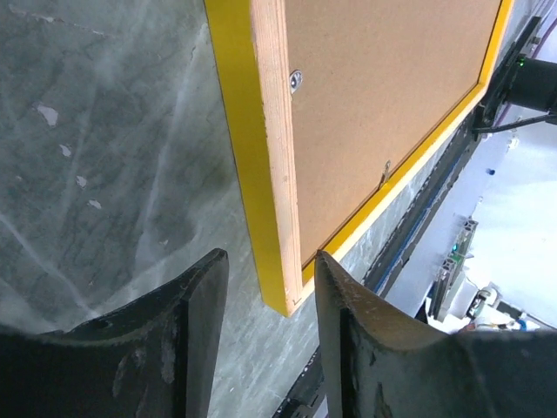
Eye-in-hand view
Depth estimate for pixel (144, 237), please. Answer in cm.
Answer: 14cm.
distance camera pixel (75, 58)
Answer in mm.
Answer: 95mm.
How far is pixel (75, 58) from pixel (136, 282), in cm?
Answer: 8cm.
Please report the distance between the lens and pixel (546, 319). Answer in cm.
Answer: 226cm.
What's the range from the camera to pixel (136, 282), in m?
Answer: 0.14m.
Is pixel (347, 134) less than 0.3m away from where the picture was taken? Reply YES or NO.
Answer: YES.
